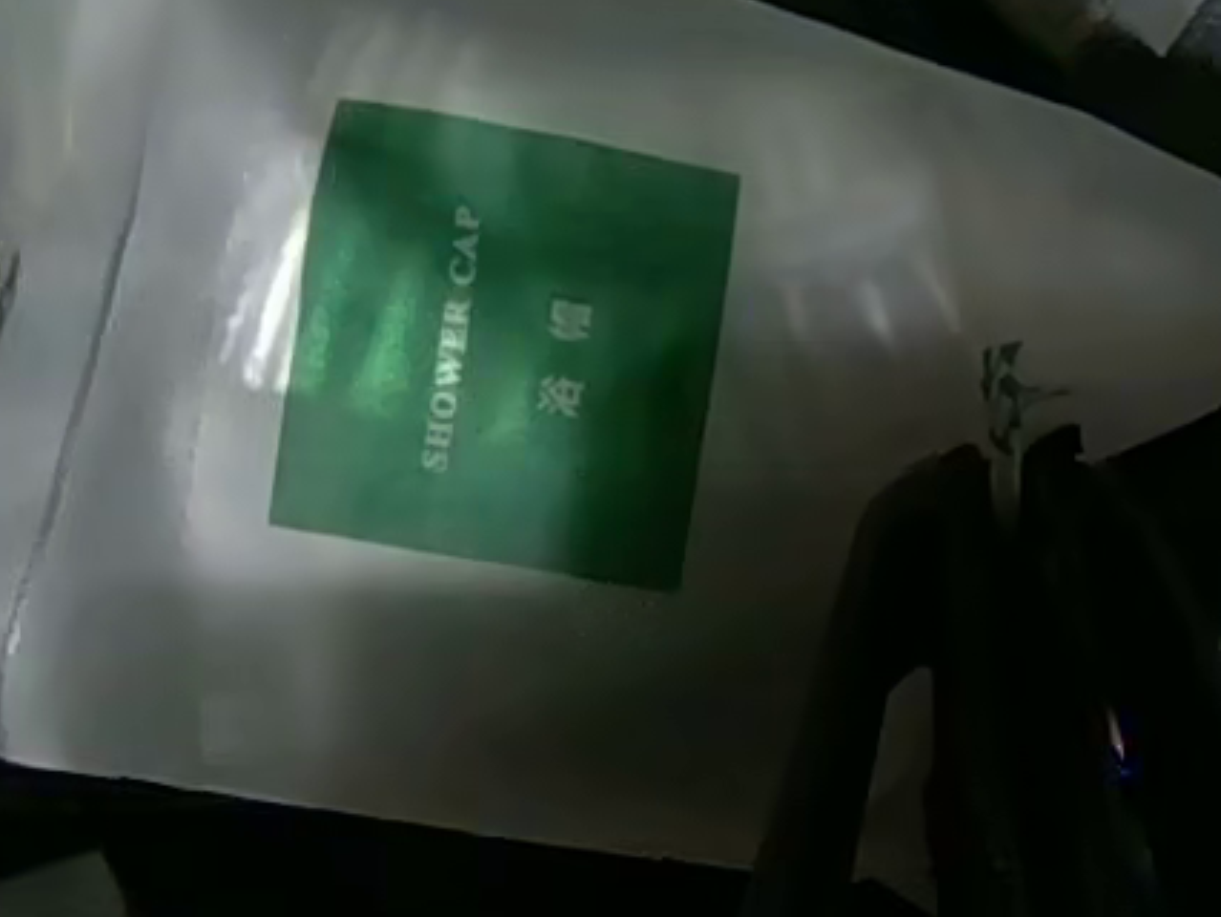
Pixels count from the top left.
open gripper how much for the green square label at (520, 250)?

About 3.2 centimetres

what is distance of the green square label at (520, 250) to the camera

About 14.3 centimetres

